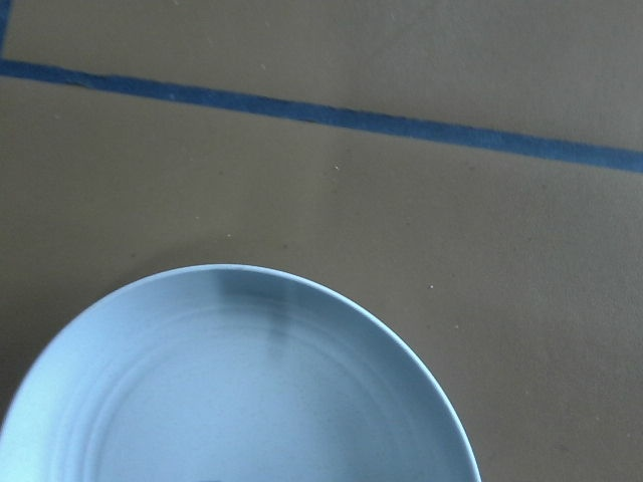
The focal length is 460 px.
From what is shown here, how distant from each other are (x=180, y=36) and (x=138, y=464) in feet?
0.74

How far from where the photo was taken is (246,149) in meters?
0.24

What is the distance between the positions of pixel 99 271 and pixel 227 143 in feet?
0.32

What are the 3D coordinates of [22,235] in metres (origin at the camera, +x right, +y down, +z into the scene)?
(-0.166, -0.002, 0.257)

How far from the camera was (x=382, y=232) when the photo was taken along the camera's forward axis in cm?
23.3

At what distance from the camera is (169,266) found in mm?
246

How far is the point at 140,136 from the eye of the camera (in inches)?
9.87

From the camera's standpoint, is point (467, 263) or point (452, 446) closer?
point (452, 446)

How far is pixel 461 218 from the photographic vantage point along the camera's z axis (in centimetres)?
22.8

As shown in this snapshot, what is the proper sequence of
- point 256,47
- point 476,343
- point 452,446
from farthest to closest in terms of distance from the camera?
1. point 256,47
2. point 476,343
3. point 452,446

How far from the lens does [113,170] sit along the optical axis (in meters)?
0.25

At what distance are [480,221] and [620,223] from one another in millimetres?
64

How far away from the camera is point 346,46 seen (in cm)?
23.9

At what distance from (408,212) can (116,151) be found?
16.0 cm

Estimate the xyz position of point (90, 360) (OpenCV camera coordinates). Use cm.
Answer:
(-11.4, 6.0, 22.8)

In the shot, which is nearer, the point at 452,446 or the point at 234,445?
the point at 452,446

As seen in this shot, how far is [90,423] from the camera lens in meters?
0.23

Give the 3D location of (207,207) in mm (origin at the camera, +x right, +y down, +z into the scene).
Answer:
(-61, -17, 244)

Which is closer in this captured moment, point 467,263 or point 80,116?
point 467,263

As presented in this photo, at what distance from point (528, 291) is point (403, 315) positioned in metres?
0.06

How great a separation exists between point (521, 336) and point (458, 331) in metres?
0.03

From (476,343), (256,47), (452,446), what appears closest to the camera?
(452,446)

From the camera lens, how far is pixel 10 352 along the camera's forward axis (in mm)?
255
